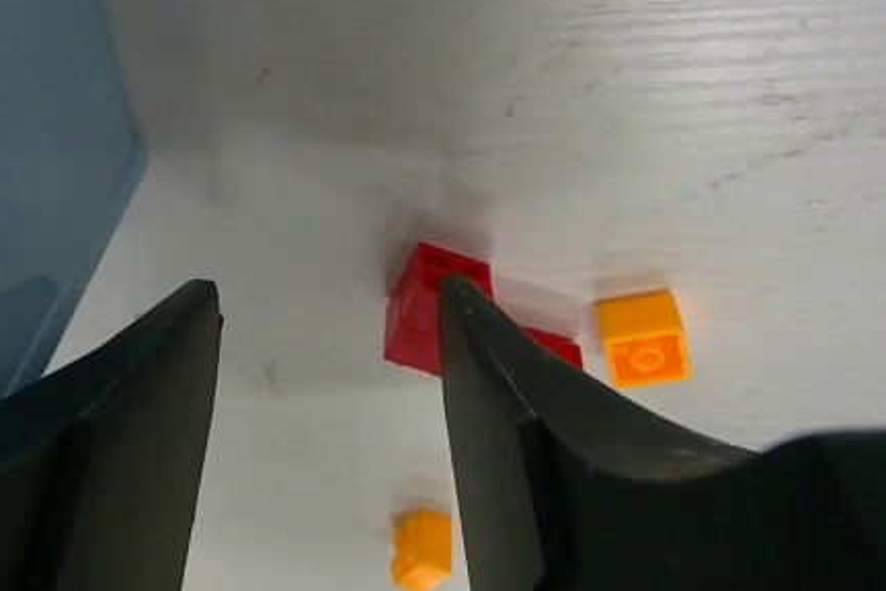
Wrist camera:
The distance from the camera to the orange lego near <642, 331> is 0.160m.
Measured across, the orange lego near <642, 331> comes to 0.016m.
